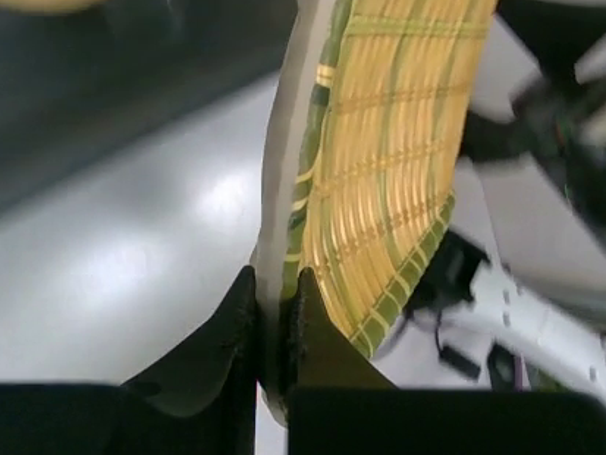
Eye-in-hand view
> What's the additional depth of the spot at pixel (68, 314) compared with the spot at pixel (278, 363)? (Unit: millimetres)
About 355 millimetres.
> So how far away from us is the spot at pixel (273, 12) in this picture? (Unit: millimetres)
Its depth is about 420 millimetres.
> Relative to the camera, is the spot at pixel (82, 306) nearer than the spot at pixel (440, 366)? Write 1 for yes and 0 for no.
1
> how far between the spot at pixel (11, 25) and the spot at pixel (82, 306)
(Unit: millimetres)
My estimate is 210 millimetres.
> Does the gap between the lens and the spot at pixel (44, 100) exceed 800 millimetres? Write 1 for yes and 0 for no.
0
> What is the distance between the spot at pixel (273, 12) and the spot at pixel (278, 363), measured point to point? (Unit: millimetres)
About 379 millimetres.
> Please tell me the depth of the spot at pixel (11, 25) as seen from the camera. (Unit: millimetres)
It's 386 millimetres away.
